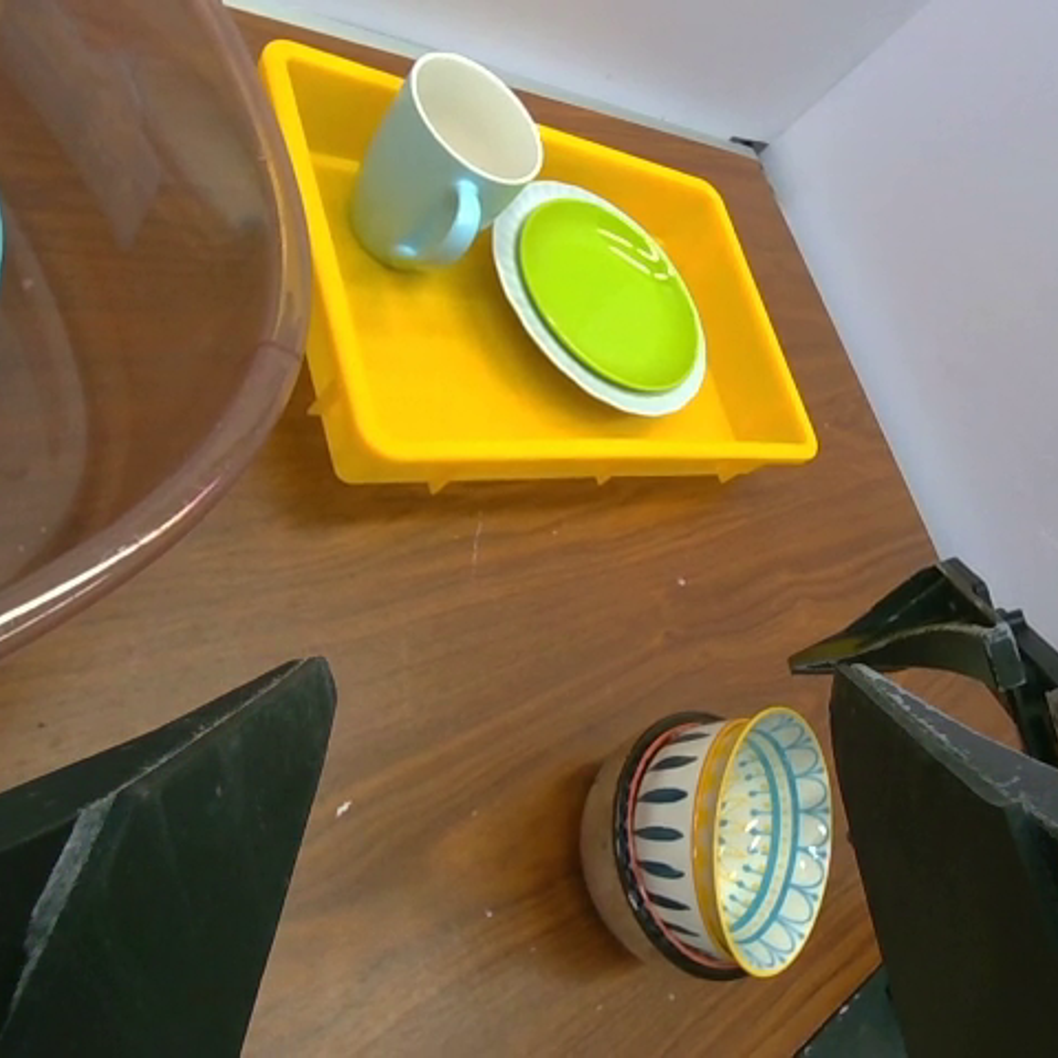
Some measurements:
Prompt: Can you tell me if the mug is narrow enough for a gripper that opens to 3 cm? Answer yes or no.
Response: No.

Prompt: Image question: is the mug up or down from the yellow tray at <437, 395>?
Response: Up.

